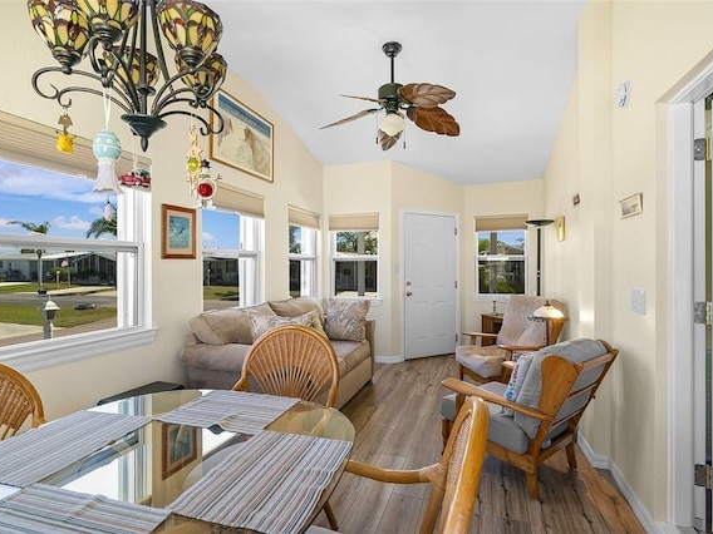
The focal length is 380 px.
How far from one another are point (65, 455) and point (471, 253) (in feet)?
17.2

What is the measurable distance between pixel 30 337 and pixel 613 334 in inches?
133

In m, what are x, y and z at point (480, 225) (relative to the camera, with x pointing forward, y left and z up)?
(5.60, -1.85, 0.63)

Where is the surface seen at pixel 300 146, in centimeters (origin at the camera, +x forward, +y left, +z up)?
(468, 69, 150)

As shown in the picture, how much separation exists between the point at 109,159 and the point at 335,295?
13.5ft

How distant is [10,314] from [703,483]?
136 inches

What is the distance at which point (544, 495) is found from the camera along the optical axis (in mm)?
2074

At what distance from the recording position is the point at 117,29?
1091 millimetres

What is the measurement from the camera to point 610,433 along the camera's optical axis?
2.35 metres

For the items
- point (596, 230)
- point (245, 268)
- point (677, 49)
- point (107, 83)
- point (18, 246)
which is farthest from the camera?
point (245, 268)

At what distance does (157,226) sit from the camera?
276cm

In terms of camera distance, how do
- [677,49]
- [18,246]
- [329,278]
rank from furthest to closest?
[329,278] → [18,246] → [677,49]

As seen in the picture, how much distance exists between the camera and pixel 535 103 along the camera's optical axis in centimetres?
357

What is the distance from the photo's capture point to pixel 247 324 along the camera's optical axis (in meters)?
3.18

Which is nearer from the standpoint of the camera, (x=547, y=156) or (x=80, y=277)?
(x=80, y=277)

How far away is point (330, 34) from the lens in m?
2.83

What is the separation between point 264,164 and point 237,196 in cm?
60

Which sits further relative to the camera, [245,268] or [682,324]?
[245,268]

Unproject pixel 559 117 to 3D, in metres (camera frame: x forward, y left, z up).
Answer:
(3.80, -2.06, 1.52)

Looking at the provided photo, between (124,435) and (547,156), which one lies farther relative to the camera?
(547,156)

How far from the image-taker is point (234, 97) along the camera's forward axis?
11.4 feet

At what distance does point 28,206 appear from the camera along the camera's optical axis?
208cm

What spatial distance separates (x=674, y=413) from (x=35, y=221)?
11.1ft
